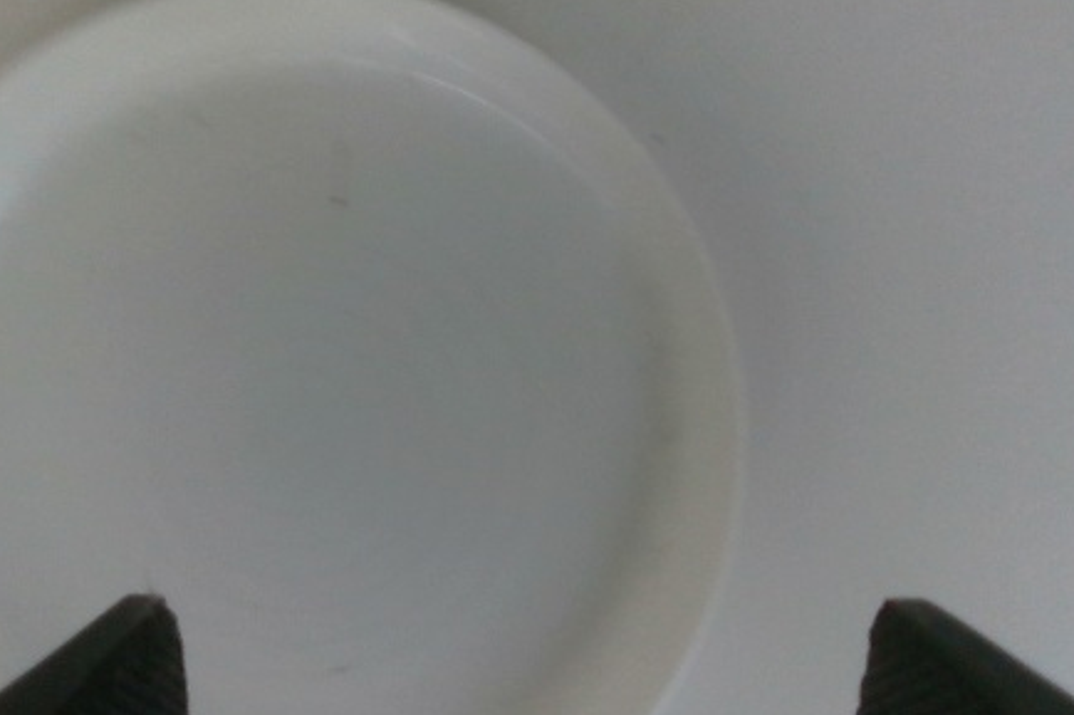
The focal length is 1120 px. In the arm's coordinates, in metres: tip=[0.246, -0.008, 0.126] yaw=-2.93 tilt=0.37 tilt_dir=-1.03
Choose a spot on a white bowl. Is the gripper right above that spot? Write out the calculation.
White bowl: at (290, 379)
Going straight down, the gripper lands at: (569, 519)
Gap right in the picture: about -0.061 m
Gap up in the picture: about 0.030 m
Picture right, in the arm's axes = (cos(yaw), sin(yaw)) = (cos(-2.93), sin(-2.93)) = (-0.978, -0.210)
Picture up, in the arm's axes = (-sin(yaw), cos(yaw)) = (0.210, -0.978)
Move = gap right * picture right + gap up * picture up = -0.061 * (-0.978, -0.210) + 0.030 * (0.210, -0.978) = (0.066, -0.017) m
New position = tip + move = (0.246, -0.008) + (0.066, -0.017) = (0.312, -0.025) m
Length of the move = sqrt(0.066^2 + (-0.017)^2) = 0.068 m
Lined up (within 0.02 m)? 0.068 >= 0.02, so no
